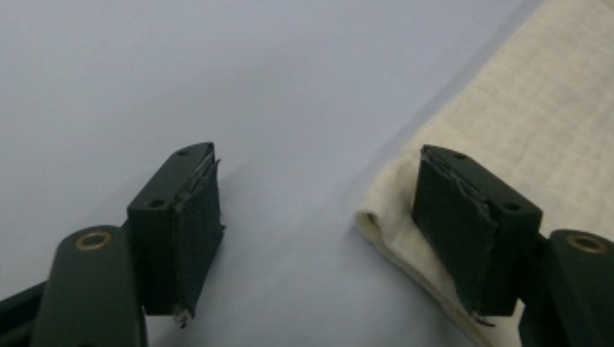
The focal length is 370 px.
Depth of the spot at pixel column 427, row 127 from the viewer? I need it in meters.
Approximately 0.123 m.

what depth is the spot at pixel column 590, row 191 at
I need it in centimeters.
Approximately 13.0 cm.

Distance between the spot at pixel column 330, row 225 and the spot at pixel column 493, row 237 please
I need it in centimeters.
Approximately 5.1 cm.

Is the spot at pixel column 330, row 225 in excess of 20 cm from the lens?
No.

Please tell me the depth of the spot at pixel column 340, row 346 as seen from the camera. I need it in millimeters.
Approximately 94 mm.

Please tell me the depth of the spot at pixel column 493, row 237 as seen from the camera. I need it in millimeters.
Approximately 68 mm.

